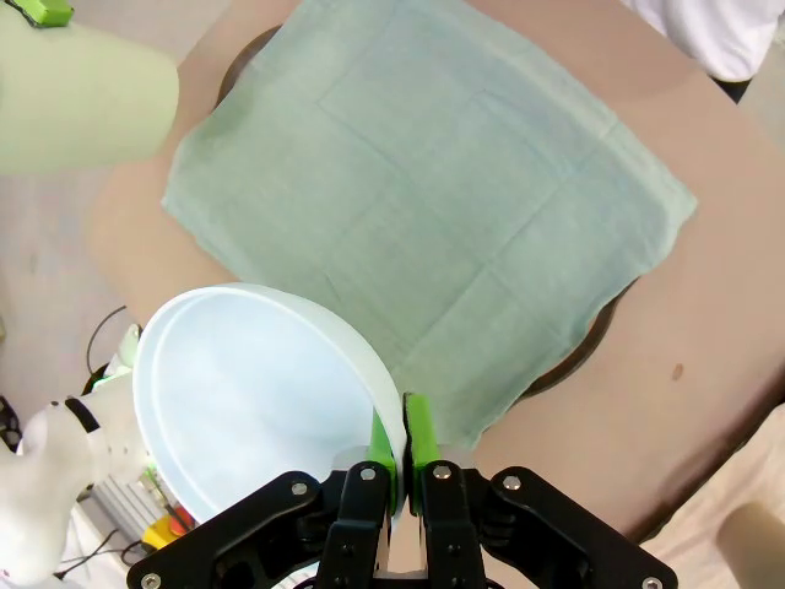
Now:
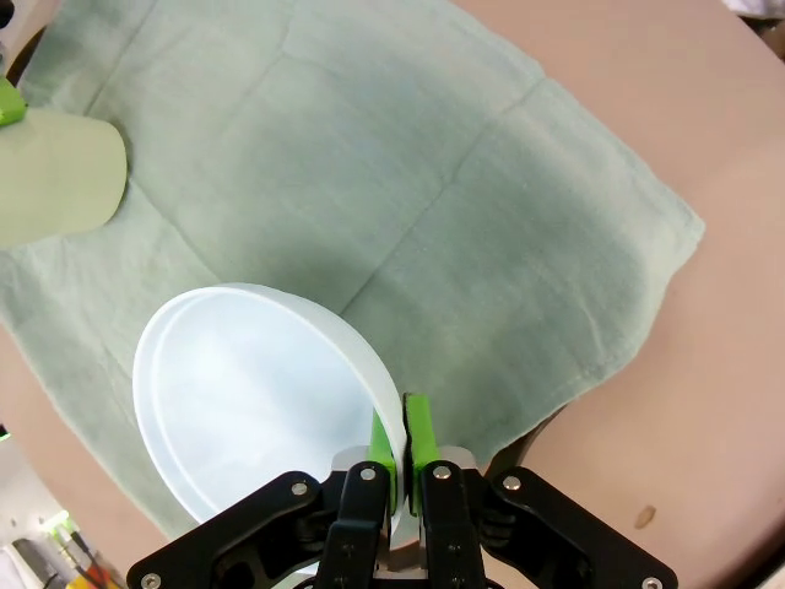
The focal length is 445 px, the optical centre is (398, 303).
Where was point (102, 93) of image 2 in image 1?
[335, 88]
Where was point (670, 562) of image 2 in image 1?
[696, 411]
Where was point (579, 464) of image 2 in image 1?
[638, 331]
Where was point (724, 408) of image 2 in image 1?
[716, 304]
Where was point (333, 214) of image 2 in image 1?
[510, 182]
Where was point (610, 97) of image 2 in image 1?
[650, 134]
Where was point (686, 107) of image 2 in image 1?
[689, 141]
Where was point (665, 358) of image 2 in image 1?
[681, 271]
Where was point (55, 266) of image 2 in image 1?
[277, 203]
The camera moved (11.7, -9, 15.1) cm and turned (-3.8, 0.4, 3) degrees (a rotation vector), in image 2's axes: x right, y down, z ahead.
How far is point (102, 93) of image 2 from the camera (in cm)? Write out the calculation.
In image 1: (335, 88)
Lens distortion: too large to triangulate
Depth ≈ 21.9 cm
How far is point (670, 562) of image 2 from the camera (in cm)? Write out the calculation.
In image 1: (696, 411)
Lens distortion: too large to triangulate
Depth ≈ 19.6 cm
